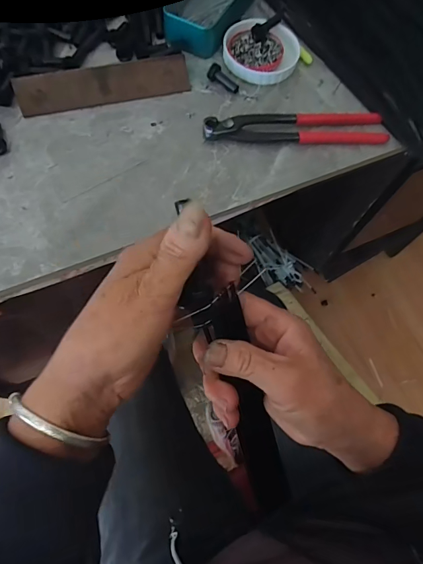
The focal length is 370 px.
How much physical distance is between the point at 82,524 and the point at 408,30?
56.1 cm

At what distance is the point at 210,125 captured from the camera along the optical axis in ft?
1.27

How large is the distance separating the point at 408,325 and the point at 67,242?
1.15 metres

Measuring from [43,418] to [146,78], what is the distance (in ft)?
1.21

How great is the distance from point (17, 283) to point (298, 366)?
0.25 m

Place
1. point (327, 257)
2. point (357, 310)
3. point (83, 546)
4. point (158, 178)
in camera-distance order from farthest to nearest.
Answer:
point (357, 310), point (327, 257), point (158, 178), point (83, 546)

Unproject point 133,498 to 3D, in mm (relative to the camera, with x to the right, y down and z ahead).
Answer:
(-88, 246, 419)

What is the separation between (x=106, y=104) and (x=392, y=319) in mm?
1088

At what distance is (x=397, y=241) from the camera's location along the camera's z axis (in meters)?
1.23

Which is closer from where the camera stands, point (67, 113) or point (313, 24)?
point (67, 113)

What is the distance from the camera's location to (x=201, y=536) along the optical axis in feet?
1.31

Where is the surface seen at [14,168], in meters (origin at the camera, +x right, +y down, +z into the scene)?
(-0.198, -0.114, 0.371)

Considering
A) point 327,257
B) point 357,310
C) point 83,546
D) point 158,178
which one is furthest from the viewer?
point 357,310

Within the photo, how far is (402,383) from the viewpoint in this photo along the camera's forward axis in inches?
43.92

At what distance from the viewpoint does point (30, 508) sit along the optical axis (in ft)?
0.59

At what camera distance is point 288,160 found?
39.2 cm

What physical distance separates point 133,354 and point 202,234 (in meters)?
0.07

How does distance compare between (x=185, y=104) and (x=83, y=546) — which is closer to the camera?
(x=83, y=546)

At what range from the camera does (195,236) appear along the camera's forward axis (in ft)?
0.66

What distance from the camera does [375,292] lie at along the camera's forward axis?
1.21m

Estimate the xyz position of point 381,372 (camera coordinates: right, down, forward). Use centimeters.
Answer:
(51.2, 27.3, 111.8)

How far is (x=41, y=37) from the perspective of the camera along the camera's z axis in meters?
0.43
